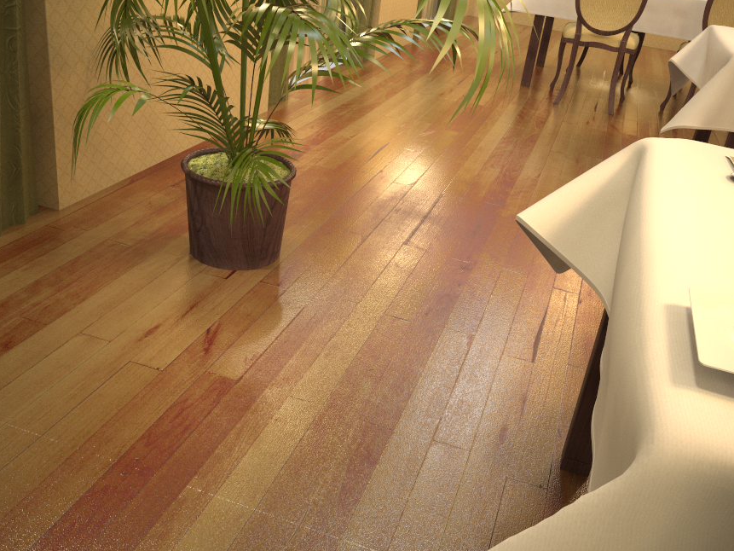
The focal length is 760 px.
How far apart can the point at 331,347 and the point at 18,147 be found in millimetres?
1192

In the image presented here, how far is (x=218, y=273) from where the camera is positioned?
2315mm

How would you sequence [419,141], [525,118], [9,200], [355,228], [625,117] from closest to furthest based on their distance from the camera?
1. [9,200]
2. [355,228]
3. [419,141]
4. [525,118]
5. [625,117]

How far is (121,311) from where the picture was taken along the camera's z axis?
2.05m

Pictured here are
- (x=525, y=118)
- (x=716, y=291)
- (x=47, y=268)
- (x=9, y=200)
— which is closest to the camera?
(x=716, y=291)

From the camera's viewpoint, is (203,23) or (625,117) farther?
(625,117)

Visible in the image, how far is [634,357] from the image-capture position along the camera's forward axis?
0.70 m

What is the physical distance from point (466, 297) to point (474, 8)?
697 centimetres

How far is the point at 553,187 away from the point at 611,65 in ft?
12.6

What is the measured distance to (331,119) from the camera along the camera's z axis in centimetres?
400

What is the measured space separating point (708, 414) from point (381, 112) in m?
3.82

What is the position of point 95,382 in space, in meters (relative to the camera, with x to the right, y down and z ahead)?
(-0.63, 0.25, 1.77)

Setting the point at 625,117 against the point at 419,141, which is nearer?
the point at 419,141

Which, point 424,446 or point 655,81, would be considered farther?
point 655,81

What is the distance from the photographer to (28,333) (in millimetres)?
1909

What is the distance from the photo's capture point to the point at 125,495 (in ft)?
4.81

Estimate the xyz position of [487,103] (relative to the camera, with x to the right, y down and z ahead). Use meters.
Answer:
(0.76, -1.09, 4.77)

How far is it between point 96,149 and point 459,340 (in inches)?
58.5

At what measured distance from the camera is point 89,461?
1535 mm

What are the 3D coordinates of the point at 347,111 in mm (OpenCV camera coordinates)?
(-109, -913, 4193)

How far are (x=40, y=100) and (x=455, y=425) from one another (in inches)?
66.1

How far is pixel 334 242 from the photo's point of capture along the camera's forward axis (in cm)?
262

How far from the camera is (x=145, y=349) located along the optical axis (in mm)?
1909
